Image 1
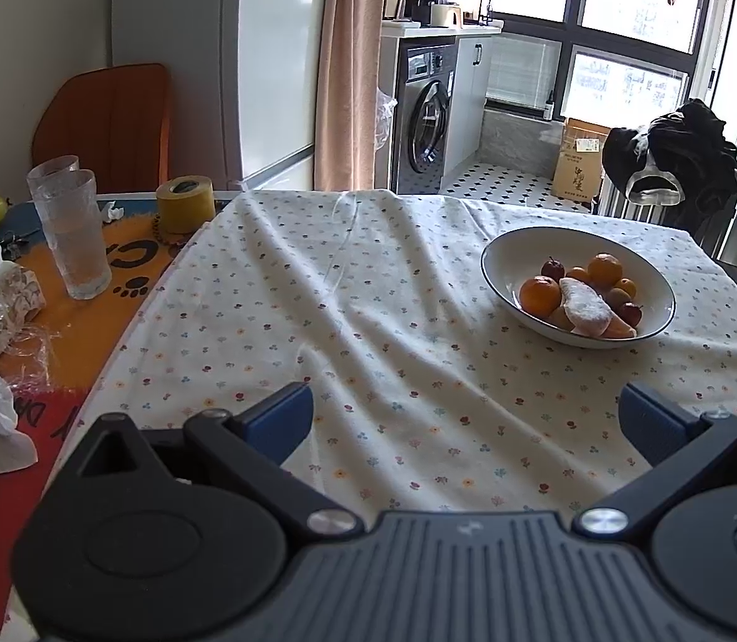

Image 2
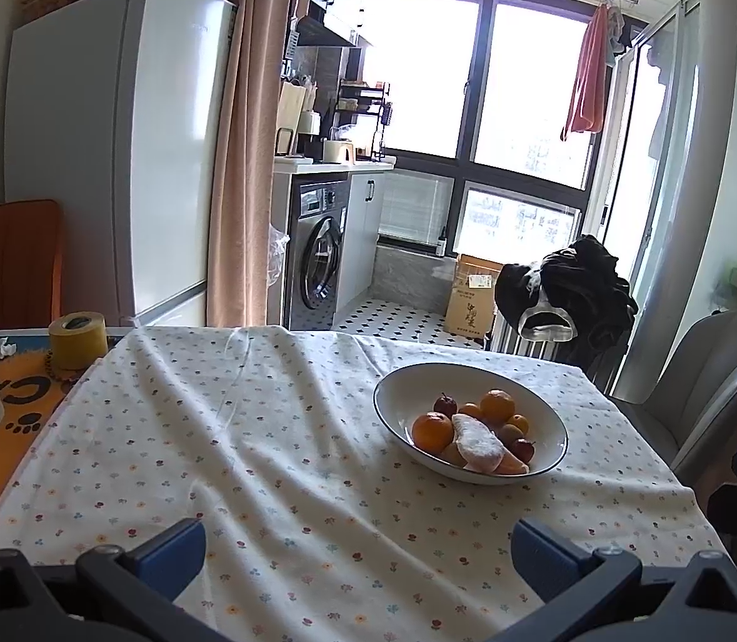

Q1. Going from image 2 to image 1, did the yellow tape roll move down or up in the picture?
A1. up

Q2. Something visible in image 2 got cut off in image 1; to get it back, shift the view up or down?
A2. up

